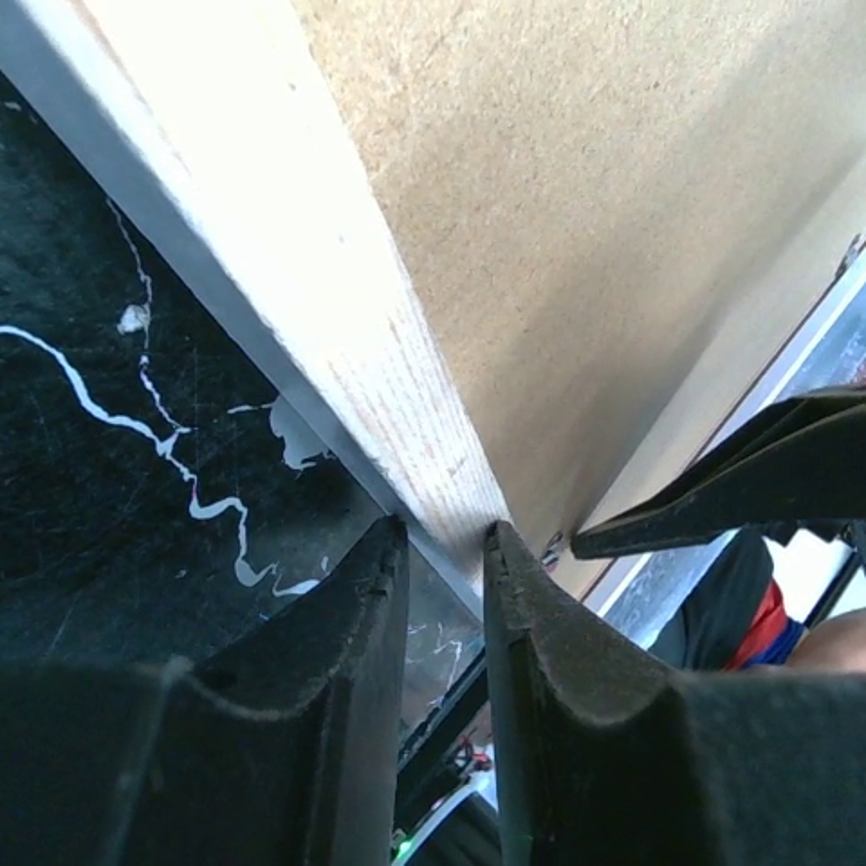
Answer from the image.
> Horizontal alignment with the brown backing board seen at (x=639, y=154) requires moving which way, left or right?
Right.
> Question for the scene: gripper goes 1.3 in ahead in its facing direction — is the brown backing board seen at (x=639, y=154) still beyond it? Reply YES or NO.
YES.
